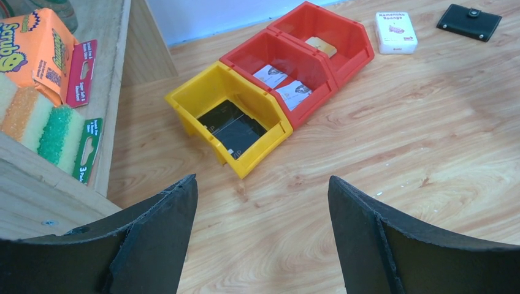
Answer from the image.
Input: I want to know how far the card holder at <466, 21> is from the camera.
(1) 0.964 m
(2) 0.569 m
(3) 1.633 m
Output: 2
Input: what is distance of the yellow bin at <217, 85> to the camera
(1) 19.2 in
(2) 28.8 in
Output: 1
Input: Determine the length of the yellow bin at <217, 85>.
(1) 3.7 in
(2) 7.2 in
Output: 2
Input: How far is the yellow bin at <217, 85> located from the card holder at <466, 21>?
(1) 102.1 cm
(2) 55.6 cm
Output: 2
